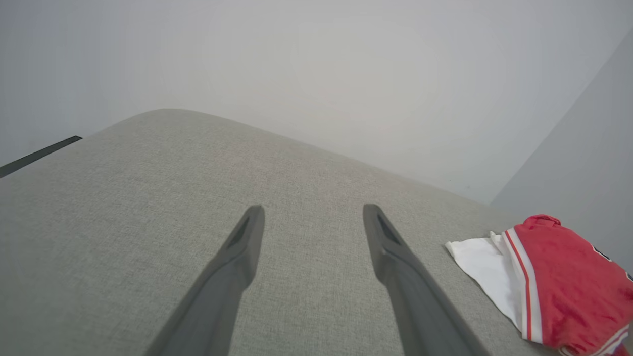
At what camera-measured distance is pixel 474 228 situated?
1.261 ft

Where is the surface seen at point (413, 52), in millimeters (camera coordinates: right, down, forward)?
(230, -298, 578)

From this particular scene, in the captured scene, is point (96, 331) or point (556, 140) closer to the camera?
point (96, 331)

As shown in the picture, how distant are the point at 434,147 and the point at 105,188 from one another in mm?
723

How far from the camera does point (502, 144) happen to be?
0.685 metres

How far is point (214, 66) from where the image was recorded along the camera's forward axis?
0.644 meters

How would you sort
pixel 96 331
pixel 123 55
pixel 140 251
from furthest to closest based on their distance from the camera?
pixel 123 55 > pixel 140 251 > pixel 96 331

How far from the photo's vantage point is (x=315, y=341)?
0.625ft

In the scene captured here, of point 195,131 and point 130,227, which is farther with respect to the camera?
point 195,131

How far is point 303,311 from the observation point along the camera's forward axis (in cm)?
20.4

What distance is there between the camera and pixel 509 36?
54.1 centimetres

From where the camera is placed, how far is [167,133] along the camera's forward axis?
36.6 centimetres

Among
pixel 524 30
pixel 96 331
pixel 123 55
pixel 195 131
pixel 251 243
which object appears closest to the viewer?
pixel 251 243

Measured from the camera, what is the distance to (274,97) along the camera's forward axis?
66.9 cm

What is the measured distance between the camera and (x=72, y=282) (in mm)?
170

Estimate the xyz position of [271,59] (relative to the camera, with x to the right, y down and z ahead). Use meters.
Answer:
(-0.114, -0.299, 0.617)

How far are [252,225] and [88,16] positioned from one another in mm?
896

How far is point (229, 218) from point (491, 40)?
677 mm

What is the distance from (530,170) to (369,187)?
2.134ft

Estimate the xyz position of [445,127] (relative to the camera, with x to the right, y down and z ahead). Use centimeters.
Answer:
(35.0, -13.7, 67.1)

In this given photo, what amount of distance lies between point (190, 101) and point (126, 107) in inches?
8.87

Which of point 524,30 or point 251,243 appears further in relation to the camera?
point 524,30

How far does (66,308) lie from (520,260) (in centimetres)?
44.0
